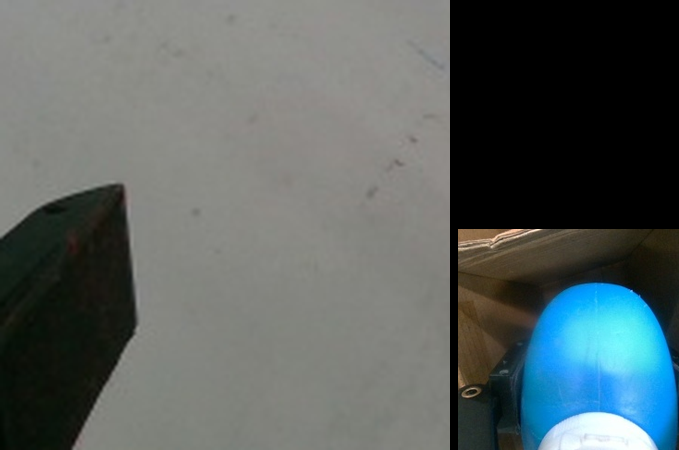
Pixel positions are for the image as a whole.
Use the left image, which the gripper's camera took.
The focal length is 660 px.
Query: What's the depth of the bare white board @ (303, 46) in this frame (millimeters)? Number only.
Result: 214
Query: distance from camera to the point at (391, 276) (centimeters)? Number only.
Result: 20.3
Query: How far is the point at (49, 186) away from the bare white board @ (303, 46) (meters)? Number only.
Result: 0.099
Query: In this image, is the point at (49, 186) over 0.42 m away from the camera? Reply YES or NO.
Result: NO.
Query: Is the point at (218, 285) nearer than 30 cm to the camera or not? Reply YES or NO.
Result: YES.
